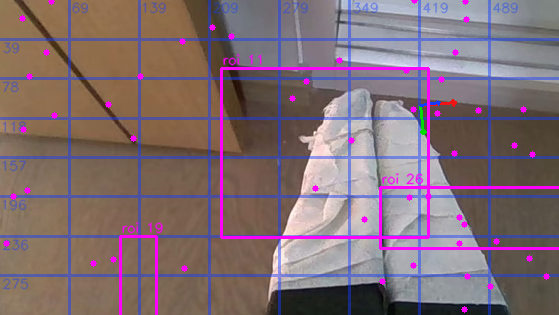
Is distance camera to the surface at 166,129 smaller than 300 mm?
no
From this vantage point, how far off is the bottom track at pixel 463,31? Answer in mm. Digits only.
756
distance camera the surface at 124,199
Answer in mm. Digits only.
753
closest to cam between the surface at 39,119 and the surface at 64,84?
surface at 64,84
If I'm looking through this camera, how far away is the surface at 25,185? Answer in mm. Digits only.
768
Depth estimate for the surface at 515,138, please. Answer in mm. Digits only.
751
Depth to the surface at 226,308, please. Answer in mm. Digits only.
689
